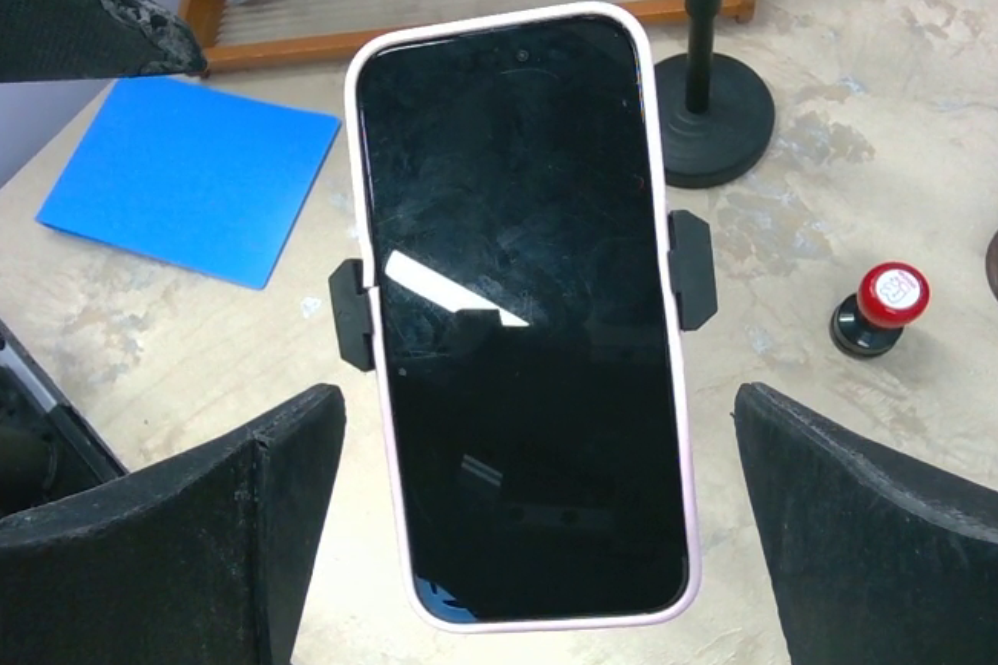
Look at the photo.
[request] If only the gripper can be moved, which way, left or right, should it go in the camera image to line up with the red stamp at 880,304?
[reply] right
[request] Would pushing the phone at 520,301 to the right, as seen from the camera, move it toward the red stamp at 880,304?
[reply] yes
